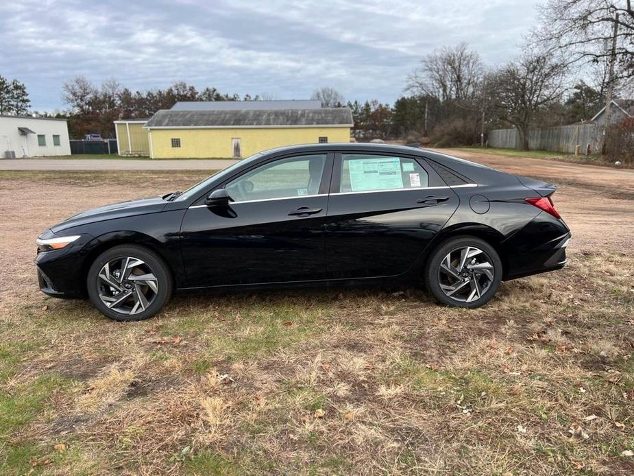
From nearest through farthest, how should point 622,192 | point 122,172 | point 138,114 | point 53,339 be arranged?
point 53,339
point 622,192
point 122,172
point 138,114

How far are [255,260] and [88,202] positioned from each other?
9.90 meters

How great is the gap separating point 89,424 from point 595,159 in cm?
3126

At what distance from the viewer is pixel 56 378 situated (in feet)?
10.2

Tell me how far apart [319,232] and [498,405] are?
1.95 metres

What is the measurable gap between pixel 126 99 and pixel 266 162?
74206mm

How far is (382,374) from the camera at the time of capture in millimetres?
3143

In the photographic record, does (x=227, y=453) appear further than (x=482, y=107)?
No

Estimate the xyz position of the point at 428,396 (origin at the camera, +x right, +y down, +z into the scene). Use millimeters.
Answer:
(702, 999, 2877)

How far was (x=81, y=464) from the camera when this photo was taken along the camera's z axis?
2.30 meters

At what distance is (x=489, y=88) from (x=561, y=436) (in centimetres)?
5853

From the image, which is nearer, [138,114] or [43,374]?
[43,374]

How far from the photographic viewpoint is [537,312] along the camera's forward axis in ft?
13.9

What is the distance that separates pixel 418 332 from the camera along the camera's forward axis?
12.5ft

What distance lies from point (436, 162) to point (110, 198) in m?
11.3

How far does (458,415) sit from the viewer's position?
2.69 metres

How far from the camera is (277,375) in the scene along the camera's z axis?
3.15 metres

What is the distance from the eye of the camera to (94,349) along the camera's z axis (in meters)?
3.54

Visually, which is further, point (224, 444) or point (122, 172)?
point (122, 172)

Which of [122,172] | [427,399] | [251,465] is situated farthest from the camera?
[122,172]

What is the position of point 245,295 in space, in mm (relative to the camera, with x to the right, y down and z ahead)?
(-742, 595, 4734)

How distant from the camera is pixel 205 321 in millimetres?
4062

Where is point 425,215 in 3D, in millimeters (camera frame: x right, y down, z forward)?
(981, -207, 4098)
